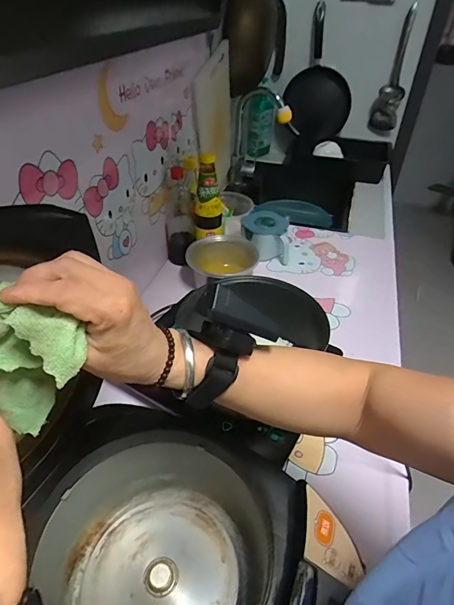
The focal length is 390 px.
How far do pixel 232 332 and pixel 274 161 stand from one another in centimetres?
130.9

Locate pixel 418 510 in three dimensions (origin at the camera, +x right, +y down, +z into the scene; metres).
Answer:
(0.262, 0.284, 0.530)

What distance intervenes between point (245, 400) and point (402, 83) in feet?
4.26

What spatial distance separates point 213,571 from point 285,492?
0.443 ft

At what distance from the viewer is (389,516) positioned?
0.54 metres

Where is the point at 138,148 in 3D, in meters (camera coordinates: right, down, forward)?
(-0.169, -0.295, 0.744)

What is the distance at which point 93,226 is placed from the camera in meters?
0.66

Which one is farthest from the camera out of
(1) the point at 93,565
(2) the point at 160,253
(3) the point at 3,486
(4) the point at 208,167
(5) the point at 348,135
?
(5) the point at 348,135

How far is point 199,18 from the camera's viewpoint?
85.5cm

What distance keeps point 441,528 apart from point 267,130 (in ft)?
4.60

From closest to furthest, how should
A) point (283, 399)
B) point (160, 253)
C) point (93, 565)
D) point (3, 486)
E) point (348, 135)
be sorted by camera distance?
1. point (3, 486)
2. point (283, 399)
3. point (93, 565)
4. point (160, 253)
5. point (348, 135)

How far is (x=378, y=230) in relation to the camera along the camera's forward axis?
3.842ft

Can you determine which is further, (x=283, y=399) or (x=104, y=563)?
(x=104, y=563)

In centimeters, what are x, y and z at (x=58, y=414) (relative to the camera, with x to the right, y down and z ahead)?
(-18.5, 12.3, 42.7)

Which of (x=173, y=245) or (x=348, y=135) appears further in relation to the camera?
(x=348, y=135)

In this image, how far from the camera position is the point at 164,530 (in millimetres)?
469

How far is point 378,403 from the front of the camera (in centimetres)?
32.2

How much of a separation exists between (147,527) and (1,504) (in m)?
0.29

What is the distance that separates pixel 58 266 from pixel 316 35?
4.173 ft

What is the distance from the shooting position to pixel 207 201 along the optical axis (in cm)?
87.5

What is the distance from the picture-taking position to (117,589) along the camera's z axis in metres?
0.42

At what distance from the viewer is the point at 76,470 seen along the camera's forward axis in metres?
0.42

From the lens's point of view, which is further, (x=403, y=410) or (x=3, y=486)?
(x=403, y=410)
